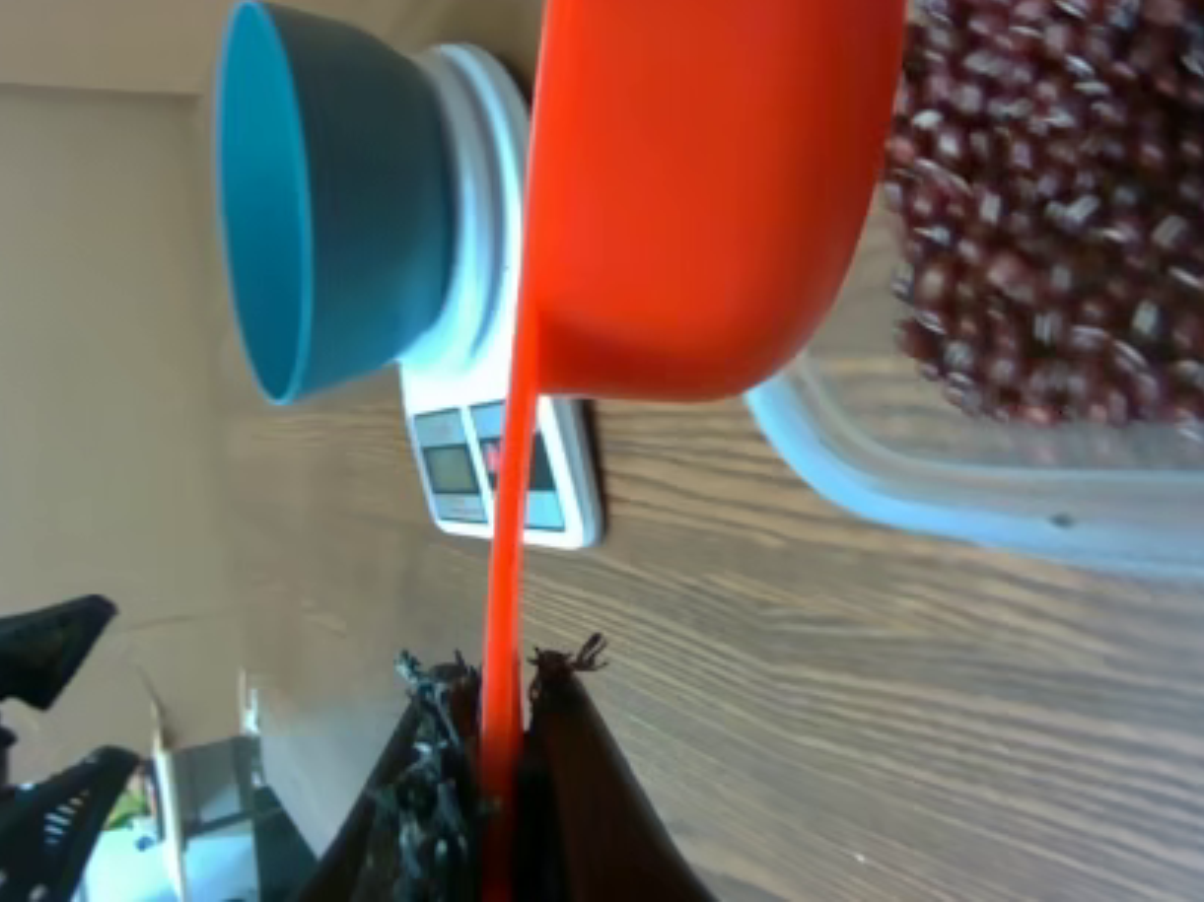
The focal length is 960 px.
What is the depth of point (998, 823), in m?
0.225
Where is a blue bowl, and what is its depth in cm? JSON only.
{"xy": [335, 193], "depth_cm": 33.4}
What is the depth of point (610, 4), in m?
0.089
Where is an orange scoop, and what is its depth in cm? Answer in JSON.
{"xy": [723, 19], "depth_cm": 9.0}
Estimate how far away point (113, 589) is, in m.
1.100
